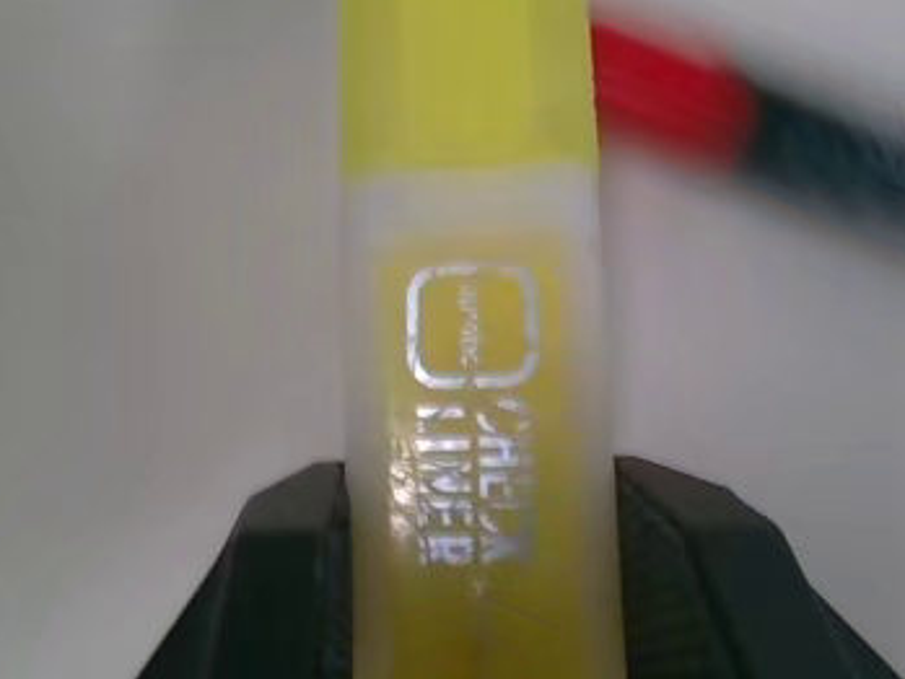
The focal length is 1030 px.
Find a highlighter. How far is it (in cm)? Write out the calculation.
Pixel: (465, 418)
Edges: (348, 437), (605, 434)
Apparent size = sqrt((605 - 348)^2 + (437 - 434)^2) = 257 px
Actual size ≈ 2.2 cm
Depth = focal length * actual size / apparent size = 1030 * 2.2 / 257 = 8.8 cm
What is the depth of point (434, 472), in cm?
8.8
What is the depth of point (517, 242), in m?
0.091
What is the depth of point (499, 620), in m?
0.086
